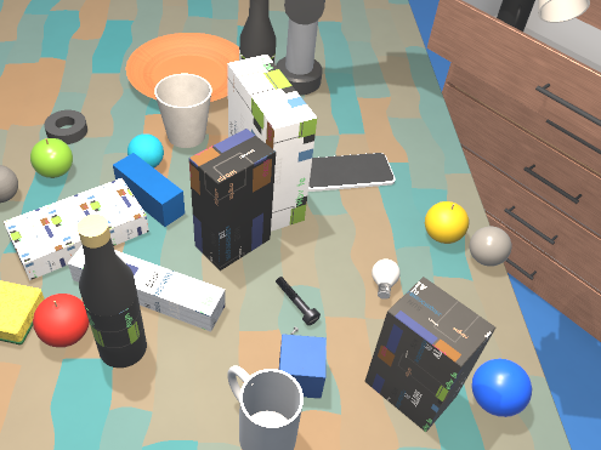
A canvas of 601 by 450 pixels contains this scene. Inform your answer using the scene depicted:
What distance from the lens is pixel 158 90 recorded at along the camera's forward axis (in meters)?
1.001

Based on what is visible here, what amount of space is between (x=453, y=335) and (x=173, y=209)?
451 mm

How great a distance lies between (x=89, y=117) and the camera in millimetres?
1079

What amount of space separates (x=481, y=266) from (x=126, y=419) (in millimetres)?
529

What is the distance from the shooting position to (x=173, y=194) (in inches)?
35.57

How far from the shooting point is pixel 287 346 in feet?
2.455

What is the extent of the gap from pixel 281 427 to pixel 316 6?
0.689 meters

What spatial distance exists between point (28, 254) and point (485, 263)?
0.626 meters

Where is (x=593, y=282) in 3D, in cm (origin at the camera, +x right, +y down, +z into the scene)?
(81.3, 15.9, 180.9)

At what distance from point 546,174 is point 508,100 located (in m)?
0.227

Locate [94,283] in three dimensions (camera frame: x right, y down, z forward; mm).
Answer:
(-216, 61, 654)

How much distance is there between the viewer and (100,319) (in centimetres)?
68.9

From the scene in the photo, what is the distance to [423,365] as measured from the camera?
67.8cm

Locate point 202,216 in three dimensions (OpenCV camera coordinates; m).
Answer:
(-0.131, -0.011, 0.834)

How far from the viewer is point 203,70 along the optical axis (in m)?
1.185

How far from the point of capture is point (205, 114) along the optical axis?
1010 millimetres

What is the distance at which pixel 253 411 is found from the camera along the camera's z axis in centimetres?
73.3
